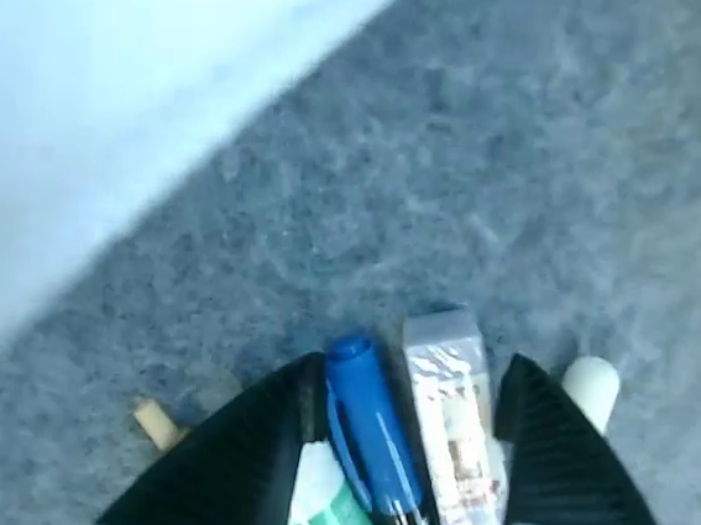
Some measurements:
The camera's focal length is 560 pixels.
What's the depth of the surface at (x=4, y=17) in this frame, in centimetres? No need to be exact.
11
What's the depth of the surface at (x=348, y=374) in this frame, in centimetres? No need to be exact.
12
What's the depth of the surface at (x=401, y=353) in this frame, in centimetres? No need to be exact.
13
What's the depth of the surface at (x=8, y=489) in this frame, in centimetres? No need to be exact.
14
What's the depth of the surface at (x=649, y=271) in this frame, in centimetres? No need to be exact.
12
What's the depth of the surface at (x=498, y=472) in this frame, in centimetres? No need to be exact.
12
